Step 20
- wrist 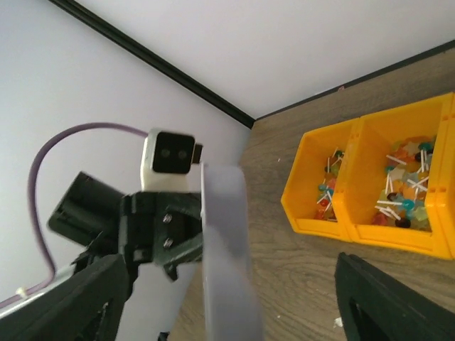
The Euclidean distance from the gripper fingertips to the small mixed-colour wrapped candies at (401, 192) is 0.376 m.
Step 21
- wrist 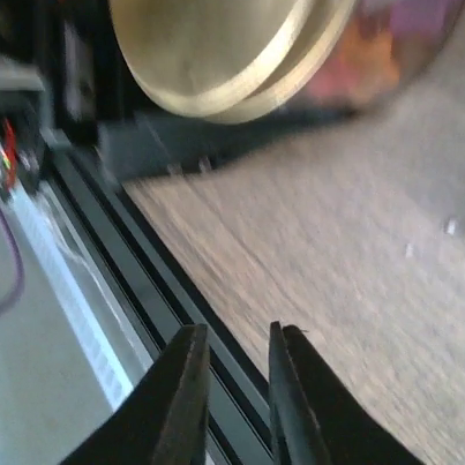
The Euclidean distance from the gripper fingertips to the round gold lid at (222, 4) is 0.080 m.
